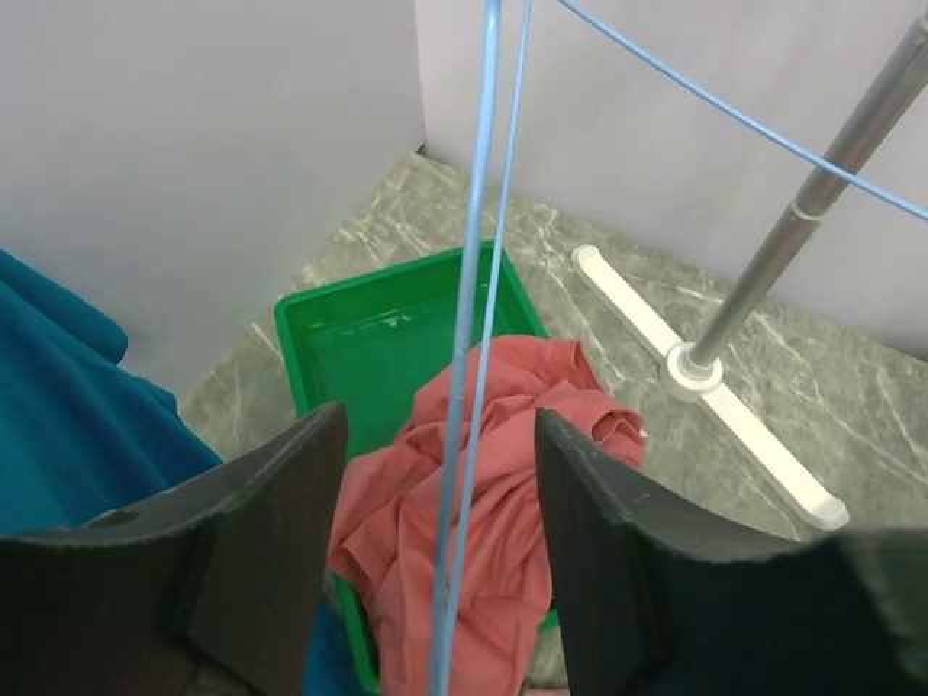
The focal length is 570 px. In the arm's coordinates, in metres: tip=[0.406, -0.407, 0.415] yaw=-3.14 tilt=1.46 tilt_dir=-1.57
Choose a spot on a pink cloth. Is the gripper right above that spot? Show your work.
Pink cloth: at (384, 529)
Where the gripper would land: (461, 612)
Offset right in the picture ~ -0.062 m
Offset up in the picture ~ 0.060 m
Picture right, in the arm's axes = (cos(yaw), sin(yaw)) = (cos(-3.14), sin(-3.14)) = (-1.000, -0.002)
Picture up, in the arm's axes = (-sin(yaw), cos(yaw)) = (0.002, -1.000)
Move = offset right * picture right + offset up * picture up = -0.062 * (-1.000, -0.002) + 0.060 * (0.002, -1.000) = (0.062, -0.060) m
Goal = tip + move = (0.406, -0.407) + (0.062, -0.060) = (0.468, -0.467) m
Distance to move = sqrt(0.062**2 + (-0.060)**2) = 0.086 m
Lined up (within 0.02 m)? 0.086 >= 0.02, so no
